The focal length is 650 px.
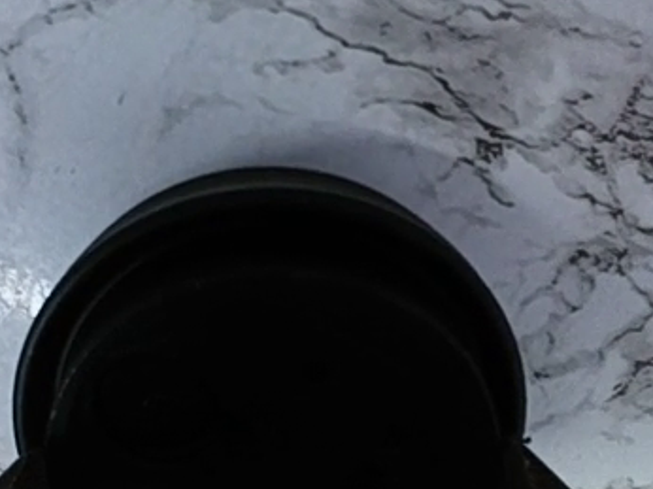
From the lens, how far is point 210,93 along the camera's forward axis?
11.2 cm

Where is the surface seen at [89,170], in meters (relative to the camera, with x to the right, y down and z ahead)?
(-0.043, -0.013, 0.113)

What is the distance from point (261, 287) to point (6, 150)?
61 mm

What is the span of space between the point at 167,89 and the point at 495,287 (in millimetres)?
73

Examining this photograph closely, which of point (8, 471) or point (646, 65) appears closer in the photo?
point (8, 471)

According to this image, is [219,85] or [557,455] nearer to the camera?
[219,85]

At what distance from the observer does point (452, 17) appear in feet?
0.37

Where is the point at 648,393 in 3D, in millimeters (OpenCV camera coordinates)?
(74, 36, 136)

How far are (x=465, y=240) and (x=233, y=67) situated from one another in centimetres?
5.4

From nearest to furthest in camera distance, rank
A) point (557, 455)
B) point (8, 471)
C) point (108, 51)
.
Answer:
point (8, 471) → point (108, 51) → point (557, 455)

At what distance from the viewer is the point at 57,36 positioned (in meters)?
0.11

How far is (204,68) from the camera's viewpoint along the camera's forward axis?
4.37 inches

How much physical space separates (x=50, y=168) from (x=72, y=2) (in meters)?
0.03

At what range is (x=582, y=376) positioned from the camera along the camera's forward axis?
0.13 metres

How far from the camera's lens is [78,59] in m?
0.11

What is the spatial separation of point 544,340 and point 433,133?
0.05 metres

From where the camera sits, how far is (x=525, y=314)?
12.8 centimetres

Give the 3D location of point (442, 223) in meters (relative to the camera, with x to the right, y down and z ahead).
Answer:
(0.022, -0.004, 0.122)

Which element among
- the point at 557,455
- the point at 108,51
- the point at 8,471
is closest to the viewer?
the point at 8,471

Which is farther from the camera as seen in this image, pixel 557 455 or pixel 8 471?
pixel 557 455

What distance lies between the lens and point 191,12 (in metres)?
0.11

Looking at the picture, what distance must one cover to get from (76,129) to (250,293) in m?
0.05

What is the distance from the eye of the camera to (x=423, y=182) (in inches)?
4.70
